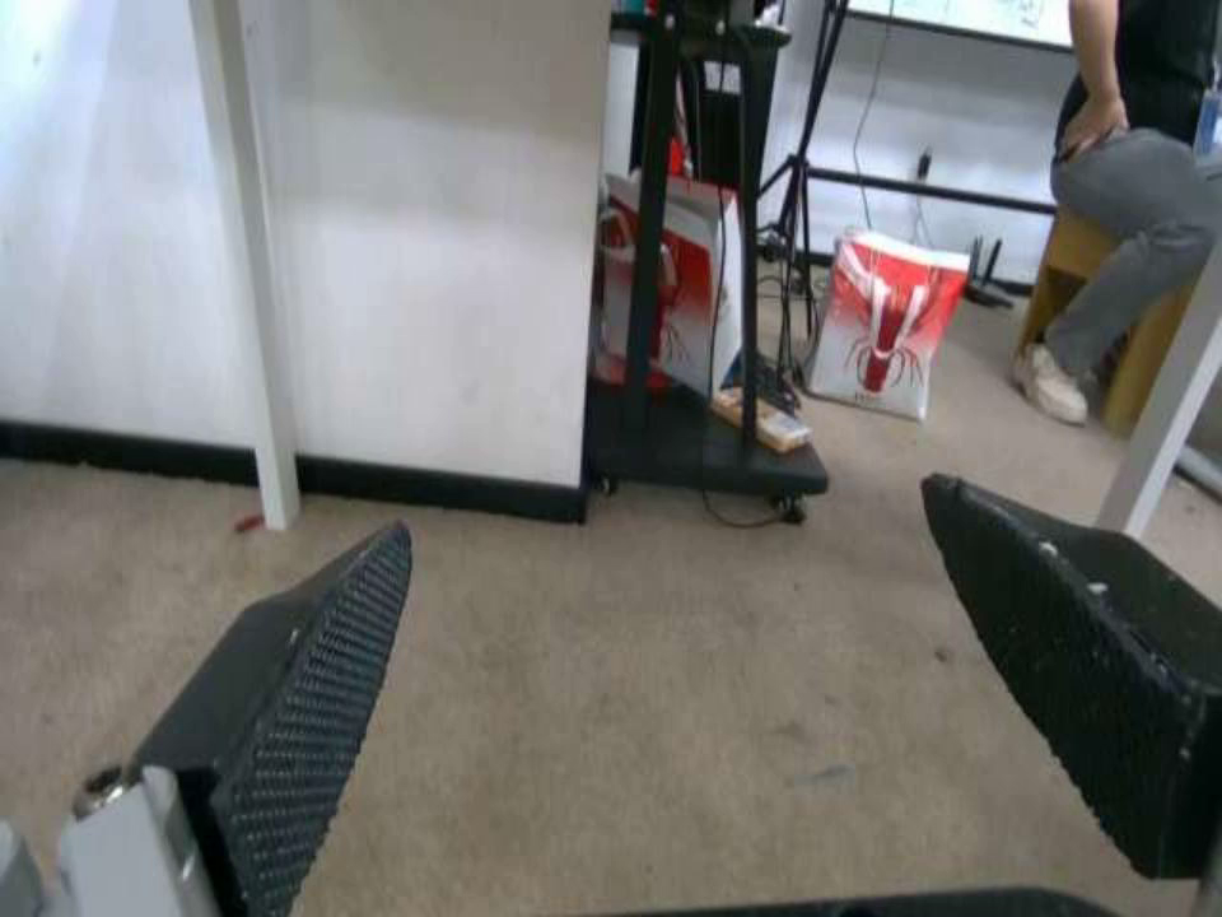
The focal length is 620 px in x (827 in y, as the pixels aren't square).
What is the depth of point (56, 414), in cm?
89.9
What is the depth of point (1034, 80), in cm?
268.6
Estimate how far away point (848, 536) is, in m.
1.07
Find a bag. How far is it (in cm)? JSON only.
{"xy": [892, 291], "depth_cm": 143.5}
